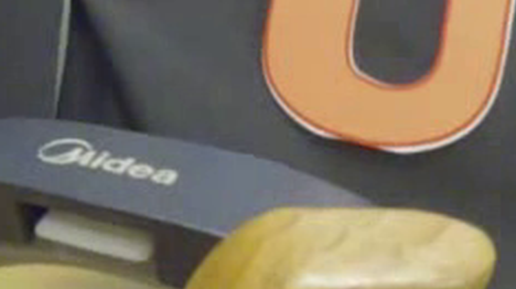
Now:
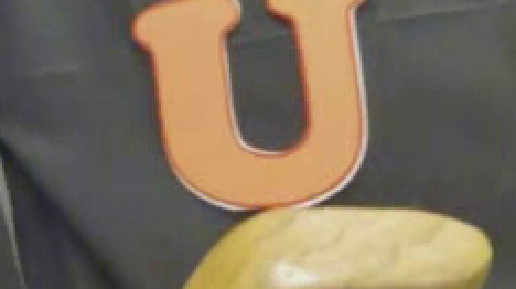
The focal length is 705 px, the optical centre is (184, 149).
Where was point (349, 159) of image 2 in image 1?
[468, 114]
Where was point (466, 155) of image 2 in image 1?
out of view
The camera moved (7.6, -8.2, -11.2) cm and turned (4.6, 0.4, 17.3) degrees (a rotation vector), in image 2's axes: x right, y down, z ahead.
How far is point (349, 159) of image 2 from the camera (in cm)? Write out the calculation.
Match in image 1: (468, 114)
Lens distortion: too large to triangulate
Depth ≈ 79.2 cm
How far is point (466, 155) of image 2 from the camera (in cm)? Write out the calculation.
Match in image 1: out of view, so can't triangulate
Depth ≈ 72.0 cm
